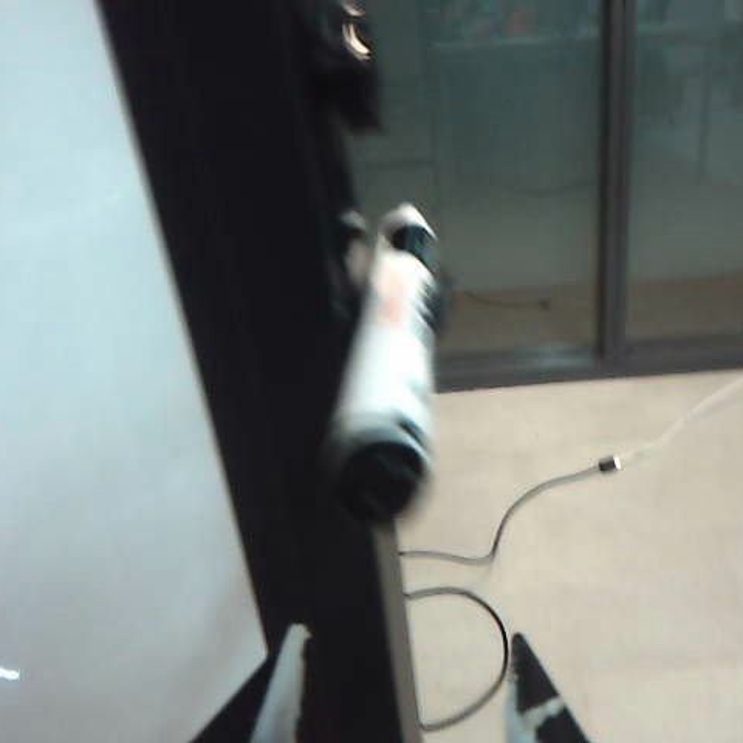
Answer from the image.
the blurry marker pen at (386, 412) distance (gripper tips): 3.4 cm
